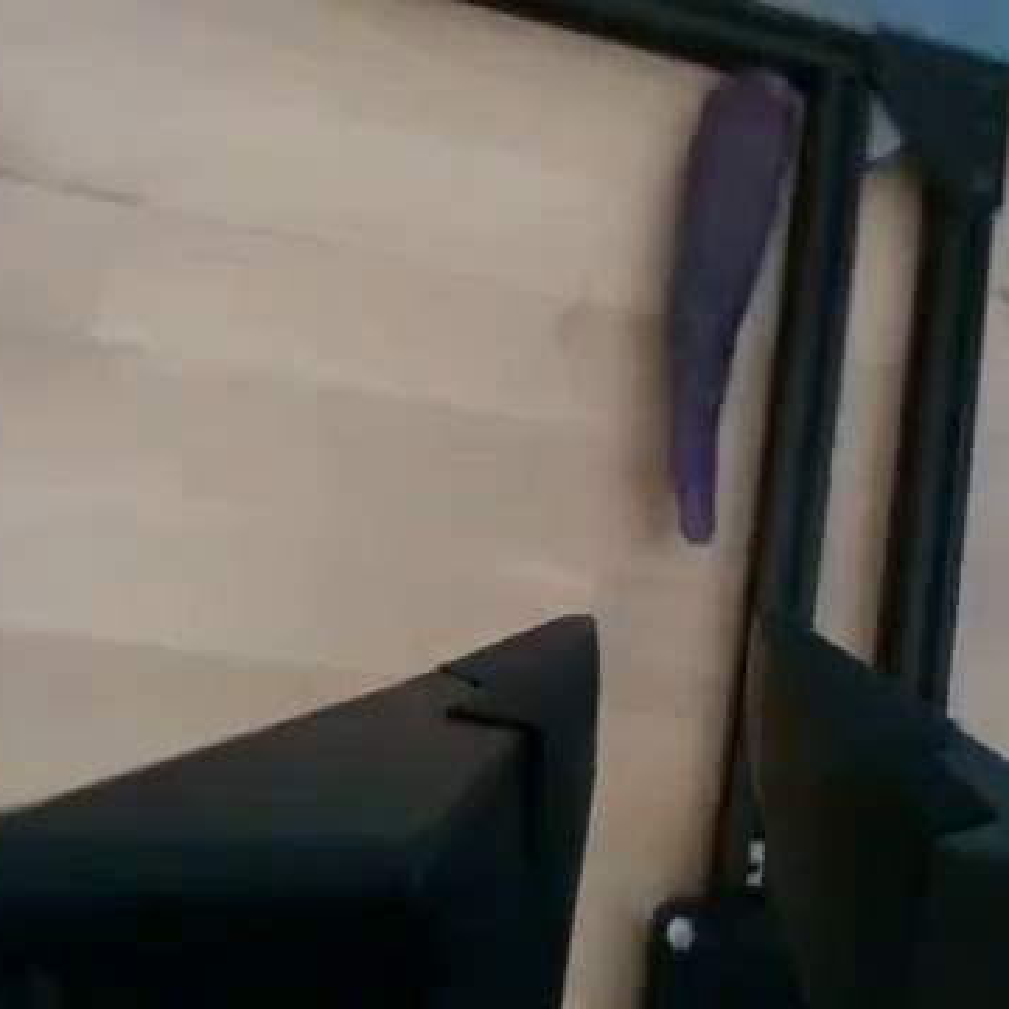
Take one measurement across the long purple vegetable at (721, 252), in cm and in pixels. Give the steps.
Actual span ≈ 15.1 cm
Opposite edges: (670, 474), (765, 67)
Span in the image = sqrt((765 - 670)^2 + (474 - 67)^2) = 418 px
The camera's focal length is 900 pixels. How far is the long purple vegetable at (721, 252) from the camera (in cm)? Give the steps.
Distance from the camera = focal length * actual span / span in the image = 900 * 15.1 / 418 = 32.5 cm
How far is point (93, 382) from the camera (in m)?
0.287
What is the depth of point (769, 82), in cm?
32.2
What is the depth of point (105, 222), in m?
0.292
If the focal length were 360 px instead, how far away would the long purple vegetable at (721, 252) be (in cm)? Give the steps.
Distance from the camera = focal length * actual span / span in the image = 360 * 15.1 / 418 = 13.0 cm
